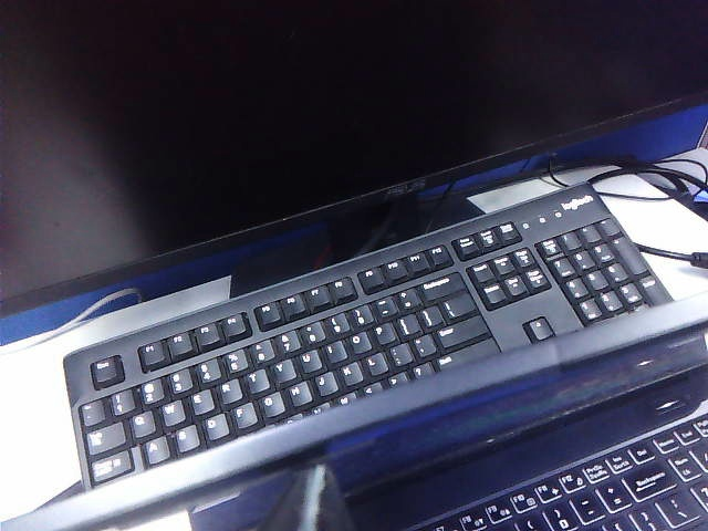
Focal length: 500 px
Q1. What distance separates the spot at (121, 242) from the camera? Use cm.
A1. 28.4 cm.

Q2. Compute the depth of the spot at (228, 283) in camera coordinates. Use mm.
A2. I'd say 481 mm.

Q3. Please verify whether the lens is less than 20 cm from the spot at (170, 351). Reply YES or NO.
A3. NO

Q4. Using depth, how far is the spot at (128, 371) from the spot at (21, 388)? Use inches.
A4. My estimate is 5.5 in.

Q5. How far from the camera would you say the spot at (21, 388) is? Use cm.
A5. About 41.9 cm from the camera.

